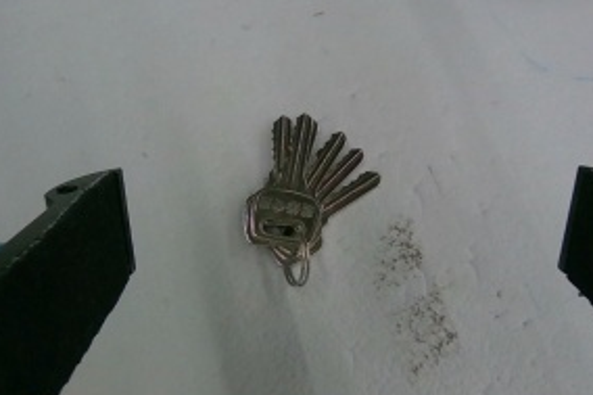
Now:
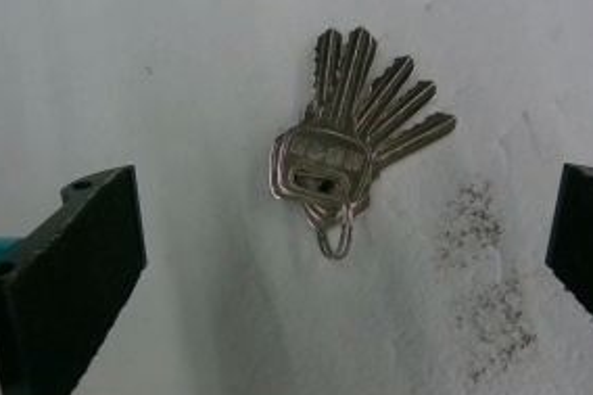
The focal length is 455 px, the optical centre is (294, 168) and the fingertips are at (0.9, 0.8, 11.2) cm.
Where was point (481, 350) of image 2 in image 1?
[417, 349]
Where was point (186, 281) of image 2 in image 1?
[183, 318]
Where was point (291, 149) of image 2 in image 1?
[260, 205]
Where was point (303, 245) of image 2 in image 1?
[274, 280]
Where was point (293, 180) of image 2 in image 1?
[263, 229]
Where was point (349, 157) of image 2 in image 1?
[304, 208]
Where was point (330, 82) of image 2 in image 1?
[285, 154]
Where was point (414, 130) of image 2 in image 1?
[350, 186]
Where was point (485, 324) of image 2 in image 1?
[418, 329]
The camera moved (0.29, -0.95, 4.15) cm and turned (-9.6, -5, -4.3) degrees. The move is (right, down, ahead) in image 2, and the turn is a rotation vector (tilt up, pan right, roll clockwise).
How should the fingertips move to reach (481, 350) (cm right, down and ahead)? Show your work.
Same point in image 1: (417, 349)
Lens distortion: small
Without the rotation = (417, 349) rotated by (9.6, 5, 4.3) degrees = (442, 279)
Parallax in y = 279 − 350 = -71 px
Pixels from centre = 279 − 168 = 111 px
Depth = (focal length × move down − pixels from centre × move ahead) / parallax = (455 × (-0.95) − 111 × 4.15) / (-71) = (-432.25 − 460.65) / (-71) = -892.9 / (-71) = 12.6 cm
Right of the camera = (x − centre x) × depth / focal length = (481 − 294) × 12.6 / 455 = 5.2 cm
Down from the camera = (y − centre y) × depth / focal length = (350 − 168) × 12.6 / 455 = 5.0 cm
Offset = (right, down, depth) − fingertips = (5.2, 5.0, 12.6) − (0.9, 0.8, 11.2) = (4.3, 4.2, 1.4) cm
Between the fingers? no
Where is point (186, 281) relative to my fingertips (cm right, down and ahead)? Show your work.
Same point in image 1: (183, 318)
Lens distortion: small
Without the rotation = (183, 318) rotated by (9.6, 5, 4.3) degrees = (220, 229)
Parallax in y = 229 − 281 = -52 px
Pixels from centre = 229 − 168 = 61 px
Depth = (focal length × move down − pixels from centre × move ahead) / parallax = (455 × (-0.95) − 61 × 4.15) / (-52) = (-432.25 − 253.15) / (-52) = -685.4 / (-52) = 13.2 cm
Right of the camera = (x − centre x) × depth / focal length = (186 − 294) × 13.2 / 455 = -3.1 cm
Down from the camera = (y − centre y) × depth / focal length = (281 − 168) × 13.2 / 455 = 3.3 cm
Offset = (right, down, depth) − fingertips = (-3.1, 3.3, 13.2) − (0.9, 0.8, 11.2) = (-4.0, 2.5, 2.0) cm
Between the fingers? no
